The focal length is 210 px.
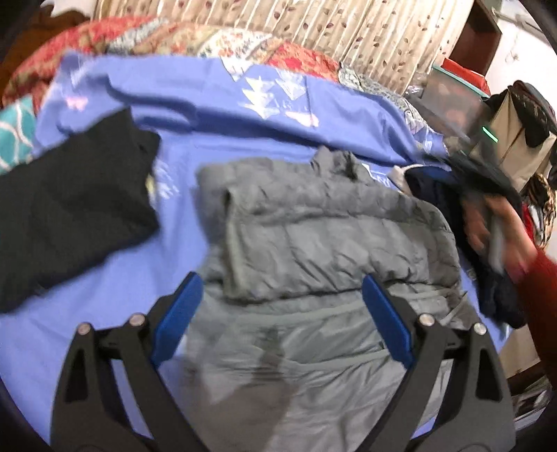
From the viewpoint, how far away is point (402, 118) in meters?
0.531

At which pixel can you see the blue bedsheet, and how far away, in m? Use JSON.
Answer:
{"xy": [209, 115], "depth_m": 0.367}

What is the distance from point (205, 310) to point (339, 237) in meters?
0.163

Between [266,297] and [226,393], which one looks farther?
[266,297]

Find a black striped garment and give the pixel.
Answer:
[73,209]

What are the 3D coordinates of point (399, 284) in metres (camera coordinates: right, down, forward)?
(0.161, 0.085, 0.253)

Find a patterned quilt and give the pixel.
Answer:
(139, 38)

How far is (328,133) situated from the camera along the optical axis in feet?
1.504

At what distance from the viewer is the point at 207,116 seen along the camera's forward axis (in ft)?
1.207

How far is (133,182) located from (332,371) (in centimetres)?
29.5

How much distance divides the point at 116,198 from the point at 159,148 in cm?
15.2

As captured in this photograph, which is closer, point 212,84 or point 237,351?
point 237,351

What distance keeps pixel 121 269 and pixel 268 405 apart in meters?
0.198

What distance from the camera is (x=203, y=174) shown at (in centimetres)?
25.3

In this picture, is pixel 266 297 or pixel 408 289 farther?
pixel 408 289

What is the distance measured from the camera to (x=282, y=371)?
0.157 meters

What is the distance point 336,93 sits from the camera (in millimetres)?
490

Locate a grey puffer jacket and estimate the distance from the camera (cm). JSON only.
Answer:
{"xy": [324, 250], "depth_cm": 22.3}

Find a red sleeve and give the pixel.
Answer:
(536, 278)

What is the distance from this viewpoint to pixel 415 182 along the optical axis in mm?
472

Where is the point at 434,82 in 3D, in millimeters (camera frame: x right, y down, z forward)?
(991, -907, 908)

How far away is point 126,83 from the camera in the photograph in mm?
305
